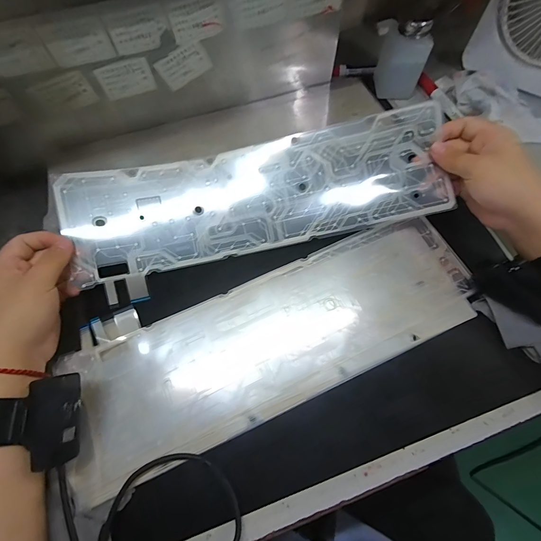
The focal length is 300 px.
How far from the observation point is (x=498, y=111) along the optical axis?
415 millimetres

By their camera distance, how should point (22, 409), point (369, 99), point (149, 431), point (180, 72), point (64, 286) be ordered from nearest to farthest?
point (22, 409), point (149, 431), point (64, 286), point (180, 72), point (369, 99)

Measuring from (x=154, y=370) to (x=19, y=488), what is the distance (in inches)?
5.05

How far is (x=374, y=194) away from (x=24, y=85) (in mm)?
400

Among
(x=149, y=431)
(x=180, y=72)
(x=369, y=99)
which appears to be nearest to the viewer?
(x=149, y=431)

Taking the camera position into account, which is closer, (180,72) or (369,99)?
(180,72)

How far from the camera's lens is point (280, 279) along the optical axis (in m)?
0.344

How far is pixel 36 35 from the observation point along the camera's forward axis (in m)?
0.289

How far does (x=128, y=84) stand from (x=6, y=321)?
286 mm

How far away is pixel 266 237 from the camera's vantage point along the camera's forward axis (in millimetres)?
360

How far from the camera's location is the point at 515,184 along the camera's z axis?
288 mm

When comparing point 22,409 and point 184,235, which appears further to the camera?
point 184,235

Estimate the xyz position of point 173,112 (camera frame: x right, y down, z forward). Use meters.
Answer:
(-0.131, -0.212, 0.405)

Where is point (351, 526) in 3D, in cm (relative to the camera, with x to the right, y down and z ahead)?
(10.9, 34.6, 40.9)

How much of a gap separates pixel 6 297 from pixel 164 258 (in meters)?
0.143

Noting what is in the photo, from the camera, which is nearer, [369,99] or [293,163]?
[293,163]

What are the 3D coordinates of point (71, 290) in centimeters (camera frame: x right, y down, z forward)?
(-21.1, 2.1, 32.0)

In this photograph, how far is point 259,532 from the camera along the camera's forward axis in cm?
25.9

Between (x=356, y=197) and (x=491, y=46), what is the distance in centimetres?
34.0

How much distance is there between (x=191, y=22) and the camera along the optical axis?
0.322m

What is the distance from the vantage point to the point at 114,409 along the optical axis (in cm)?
29.8

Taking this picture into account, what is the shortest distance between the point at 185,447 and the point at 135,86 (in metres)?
0.401

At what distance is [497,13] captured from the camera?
1.353 feet
